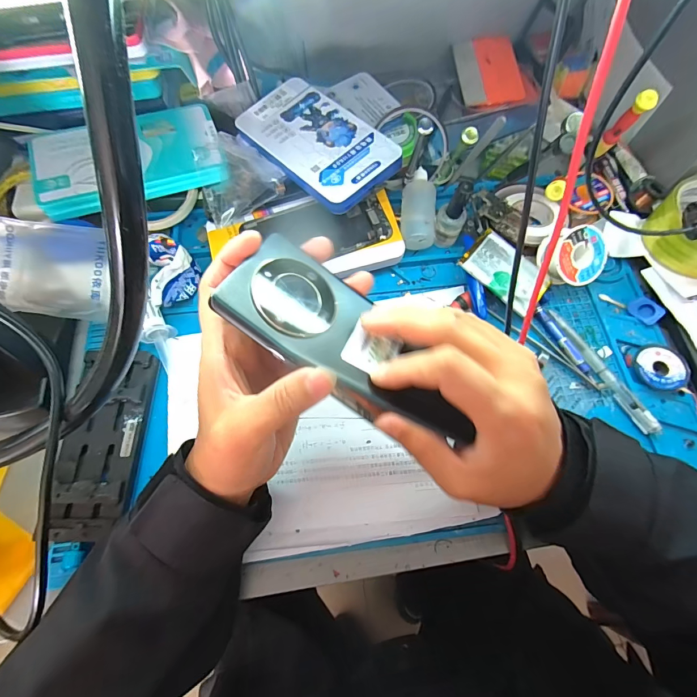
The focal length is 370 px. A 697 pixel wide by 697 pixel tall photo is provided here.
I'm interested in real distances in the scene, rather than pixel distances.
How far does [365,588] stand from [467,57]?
110.3cm

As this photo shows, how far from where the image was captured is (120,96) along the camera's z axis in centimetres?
13.6

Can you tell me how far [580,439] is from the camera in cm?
22.2

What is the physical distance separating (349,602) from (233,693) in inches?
25.12

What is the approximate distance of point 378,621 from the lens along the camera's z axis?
36.03 inches

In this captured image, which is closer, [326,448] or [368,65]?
[326,448]

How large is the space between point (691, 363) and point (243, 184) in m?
0.461

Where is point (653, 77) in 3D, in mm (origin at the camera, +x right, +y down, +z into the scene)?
(305, -271, 368)

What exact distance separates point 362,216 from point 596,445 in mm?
284

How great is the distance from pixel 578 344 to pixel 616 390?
2.02 inches

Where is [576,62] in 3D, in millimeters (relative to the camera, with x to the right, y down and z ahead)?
(285, -358, 459)

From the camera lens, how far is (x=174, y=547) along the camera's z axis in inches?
8.23

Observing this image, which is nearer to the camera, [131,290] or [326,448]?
[131,290]

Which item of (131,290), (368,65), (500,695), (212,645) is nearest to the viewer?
(131,290)

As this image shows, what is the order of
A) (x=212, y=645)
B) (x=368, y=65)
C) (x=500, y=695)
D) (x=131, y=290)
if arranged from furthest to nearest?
(x=368, y=65)
(x=500, y=695)
(x=212, y=645)
(x=131, y=290)

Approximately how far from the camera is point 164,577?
21.0 centimetres

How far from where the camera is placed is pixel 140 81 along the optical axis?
0.370m

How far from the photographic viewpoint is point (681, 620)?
0.750 ft

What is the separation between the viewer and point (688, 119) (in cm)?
35.0

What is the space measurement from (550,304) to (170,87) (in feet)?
1.616

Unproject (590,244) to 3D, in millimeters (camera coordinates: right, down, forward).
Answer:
(227, -98, 345)

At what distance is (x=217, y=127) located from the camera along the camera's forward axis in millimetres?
407

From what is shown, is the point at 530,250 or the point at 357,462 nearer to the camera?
the point at 357,462
